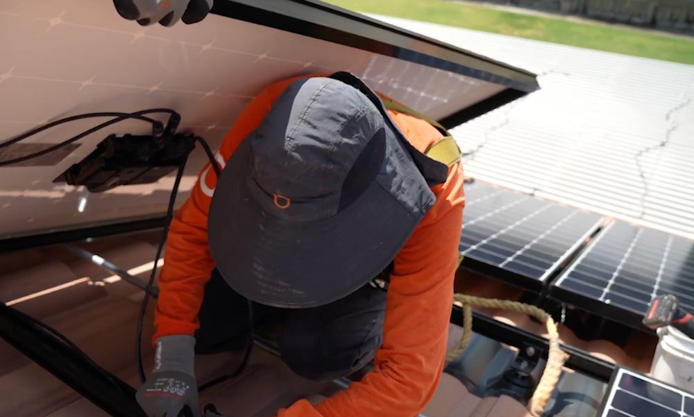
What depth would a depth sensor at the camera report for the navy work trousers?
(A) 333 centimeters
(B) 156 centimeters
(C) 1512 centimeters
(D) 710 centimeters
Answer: B
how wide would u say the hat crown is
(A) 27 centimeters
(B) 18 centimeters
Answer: B
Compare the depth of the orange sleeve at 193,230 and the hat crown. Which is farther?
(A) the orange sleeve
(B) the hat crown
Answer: A
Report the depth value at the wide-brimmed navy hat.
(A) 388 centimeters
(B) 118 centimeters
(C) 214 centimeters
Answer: B
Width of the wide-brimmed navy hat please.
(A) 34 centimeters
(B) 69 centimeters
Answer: A
